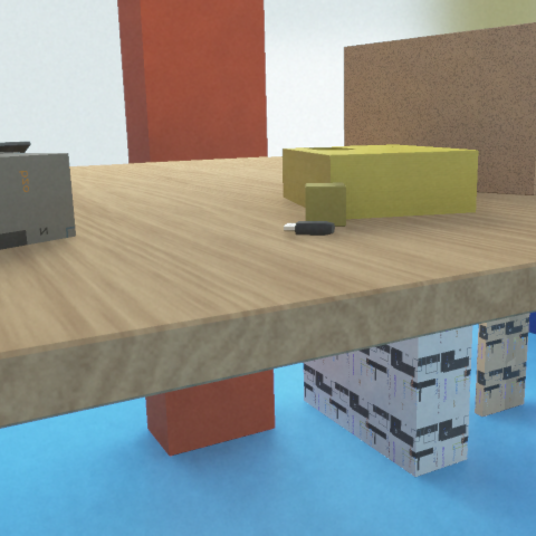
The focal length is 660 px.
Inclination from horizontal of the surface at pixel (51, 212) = 90°
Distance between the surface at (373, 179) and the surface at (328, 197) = 6.1 centimeters
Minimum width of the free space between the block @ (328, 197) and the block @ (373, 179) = 0.5 centimeters
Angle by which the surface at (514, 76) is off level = 90°
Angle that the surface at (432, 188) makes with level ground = 90°
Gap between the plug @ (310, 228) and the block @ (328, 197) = 2.4 centimeters
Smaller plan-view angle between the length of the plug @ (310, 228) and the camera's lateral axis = 15°
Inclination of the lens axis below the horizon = 12°
